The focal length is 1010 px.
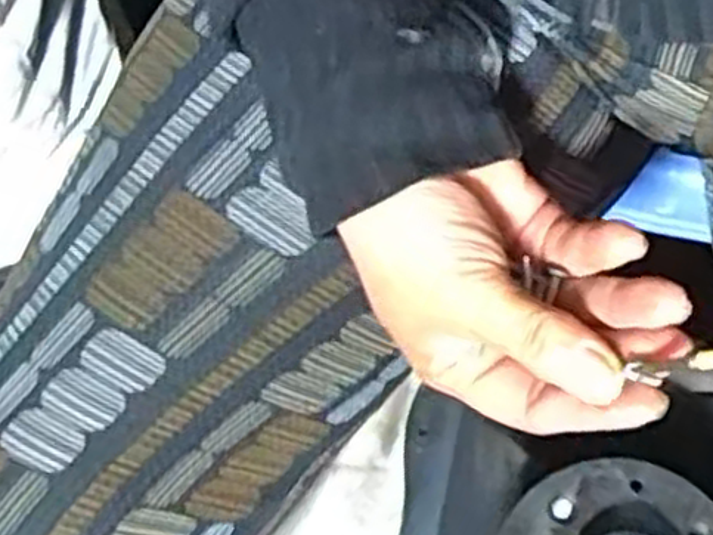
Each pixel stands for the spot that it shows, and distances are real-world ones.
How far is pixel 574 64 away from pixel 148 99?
16.8 centimetres

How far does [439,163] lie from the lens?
325mm

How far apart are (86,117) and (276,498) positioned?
292 millimetres

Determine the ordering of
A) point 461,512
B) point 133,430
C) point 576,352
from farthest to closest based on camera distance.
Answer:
1. point 461,512
2. point 133,430
3. point 576,352

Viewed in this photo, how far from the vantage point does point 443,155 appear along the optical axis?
0.326 meters

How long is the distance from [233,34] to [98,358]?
0.420ft

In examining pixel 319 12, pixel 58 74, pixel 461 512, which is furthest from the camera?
pixel 58 74

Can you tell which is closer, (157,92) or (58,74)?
(157,92)

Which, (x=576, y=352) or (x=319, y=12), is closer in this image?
(x=576, y=352)

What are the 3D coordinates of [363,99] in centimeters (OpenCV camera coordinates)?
(0.3, -5.2, 31.8)

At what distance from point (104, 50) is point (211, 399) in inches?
12.08

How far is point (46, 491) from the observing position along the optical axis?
376 millimetres

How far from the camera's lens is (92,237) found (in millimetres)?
392

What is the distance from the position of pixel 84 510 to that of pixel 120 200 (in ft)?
0.382

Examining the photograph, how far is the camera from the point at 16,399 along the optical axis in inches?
15.06

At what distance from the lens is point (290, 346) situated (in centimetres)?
38.7

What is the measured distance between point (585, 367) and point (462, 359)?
0.047 meters

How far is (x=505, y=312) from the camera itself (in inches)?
12.06

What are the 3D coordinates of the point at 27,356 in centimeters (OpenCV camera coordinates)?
(-12.3, 3.4, 38.6)

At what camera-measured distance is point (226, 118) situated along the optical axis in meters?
0.387

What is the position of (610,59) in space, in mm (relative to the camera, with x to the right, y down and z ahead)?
(97, -79, 383)

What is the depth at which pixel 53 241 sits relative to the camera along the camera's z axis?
1.320 feet
